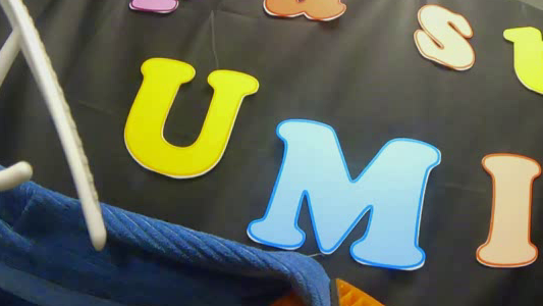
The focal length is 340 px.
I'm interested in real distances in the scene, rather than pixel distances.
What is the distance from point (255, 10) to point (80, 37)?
0.519 meters

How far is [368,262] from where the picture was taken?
575 millimetres

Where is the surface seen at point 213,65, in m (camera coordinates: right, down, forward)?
(-0.140, -0.225, 0.725)

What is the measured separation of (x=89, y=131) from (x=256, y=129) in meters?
0.416

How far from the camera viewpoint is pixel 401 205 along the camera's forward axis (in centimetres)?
59.9

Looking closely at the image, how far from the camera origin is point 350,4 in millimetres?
748

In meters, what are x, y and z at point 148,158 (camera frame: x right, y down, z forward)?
(-0.271, 0.017, 0.678)

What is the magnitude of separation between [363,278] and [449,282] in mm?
185

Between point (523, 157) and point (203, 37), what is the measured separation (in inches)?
33.28

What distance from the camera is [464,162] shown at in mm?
611

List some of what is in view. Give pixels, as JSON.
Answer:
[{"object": "garment", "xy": [58, 267]}]

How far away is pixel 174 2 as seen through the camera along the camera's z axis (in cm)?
78.0

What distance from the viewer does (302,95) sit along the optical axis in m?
0.687

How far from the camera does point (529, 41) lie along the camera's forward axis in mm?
685

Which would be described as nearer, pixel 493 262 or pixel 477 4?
pixel 493 262

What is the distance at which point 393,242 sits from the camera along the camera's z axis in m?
0.580

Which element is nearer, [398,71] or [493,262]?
[493,262]
